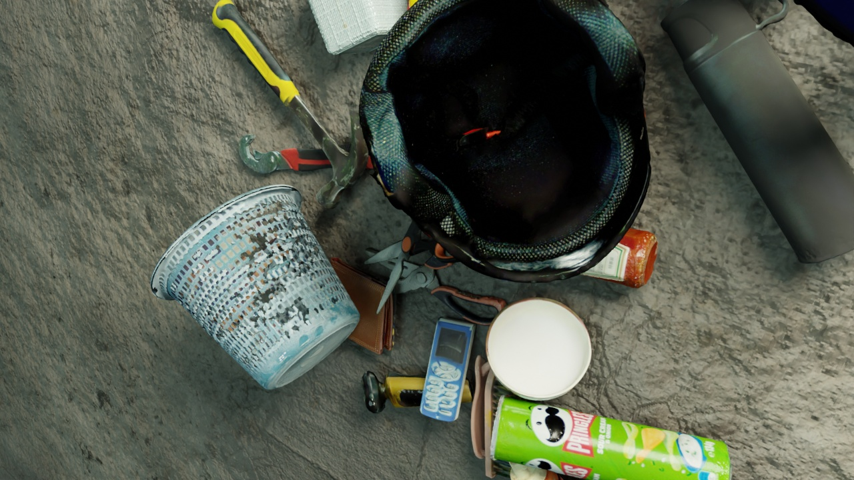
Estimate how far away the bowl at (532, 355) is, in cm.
68.9
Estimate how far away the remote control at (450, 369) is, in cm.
76.9
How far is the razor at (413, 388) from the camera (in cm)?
81.7
